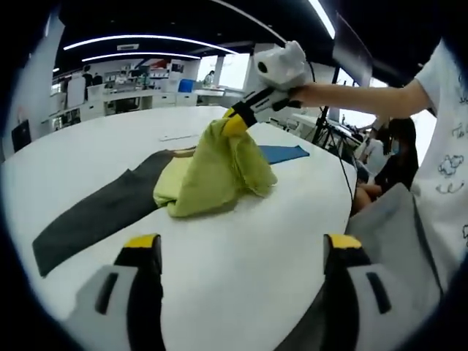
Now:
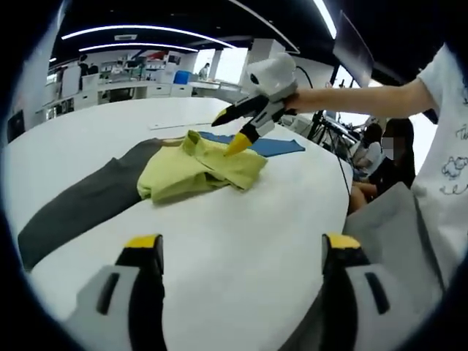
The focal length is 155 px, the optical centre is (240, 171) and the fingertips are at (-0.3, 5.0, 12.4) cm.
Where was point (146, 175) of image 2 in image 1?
[161, 185]
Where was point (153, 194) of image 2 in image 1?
[170, 203]
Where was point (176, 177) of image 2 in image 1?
[190, 186]
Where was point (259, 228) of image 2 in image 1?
[268, 232]
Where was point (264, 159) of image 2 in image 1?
[271, 166]
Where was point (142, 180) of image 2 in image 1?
[158, 190]
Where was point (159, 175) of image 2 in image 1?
[173, 184]
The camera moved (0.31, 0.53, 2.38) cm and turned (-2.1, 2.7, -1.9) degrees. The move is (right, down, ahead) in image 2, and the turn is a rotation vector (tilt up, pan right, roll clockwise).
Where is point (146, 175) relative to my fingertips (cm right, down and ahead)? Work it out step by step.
Match in image 1: (161, 185)
Lens distortion: too large to triangulate
Depth ≈ 24.7 cm
Right of the camera ≈ -17.3 cm
Down from the camera ≈ 0.8 cm
From the fingertips = (right, down, depth) − fingertips = (-17.3, 0.8, 24.7) − (-0.3, 5.0, 12.4) = (-17.0, -4.2, 12.3) cm
If I closed now, would that point be between the fingertips? no
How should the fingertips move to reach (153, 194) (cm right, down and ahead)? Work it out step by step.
Match in image 1: (170, 203)
Lens distortion: too large to triangulate
Depth ≈ 20.9 cm
Right of the camera ≈ -13.3 cm
Down from the camera ≈ 3.6 cm
From the fingertips = (right, down, depth) − fingertips = (-13.3, 3.6, 20.9) − (-0.3, 5.0, 12.4) = (-13.0, -1.4, 8.5) cm
If I closed now, would that point be between the fingertips? no
